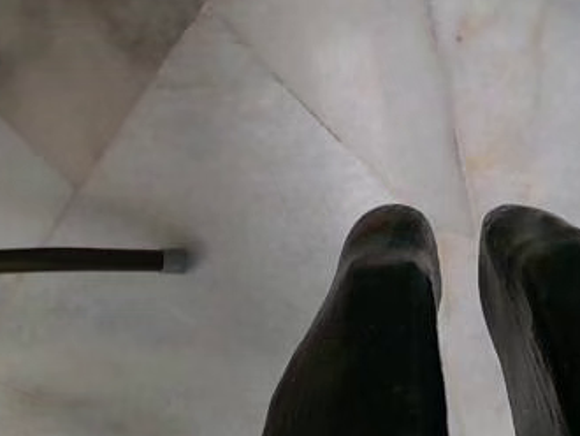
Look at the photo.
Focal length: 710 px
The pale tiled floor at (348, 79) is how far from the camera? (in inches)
28.8 in.

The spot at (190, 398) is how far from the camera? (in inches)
27.5 in.

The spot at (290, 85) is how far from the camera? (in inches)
29.2 in.

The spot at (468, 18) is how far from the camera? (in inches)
28.4 in.

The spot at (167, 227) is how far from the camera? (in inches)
29.0 in.

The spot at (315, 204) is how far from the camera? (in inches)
28.0 in.

